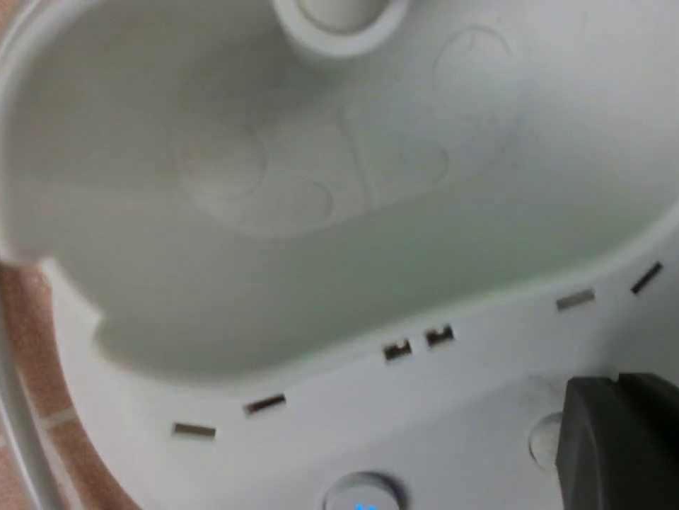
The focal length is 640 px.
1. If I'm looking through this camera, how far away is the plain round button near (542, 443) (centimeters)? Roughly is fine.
13 cm
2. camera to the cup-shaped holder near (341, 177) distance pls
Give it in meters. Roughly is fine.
0.12 m
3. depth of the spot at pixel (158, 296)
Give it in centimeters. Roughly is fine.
8 cm
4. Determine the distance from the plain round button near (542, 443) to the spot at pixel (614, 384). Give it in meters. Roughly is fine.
0.03 m
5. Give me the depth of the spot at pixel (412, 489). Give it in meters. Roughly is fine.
0.13 m
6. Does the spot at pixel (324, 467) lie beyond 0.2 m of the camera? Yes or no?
no
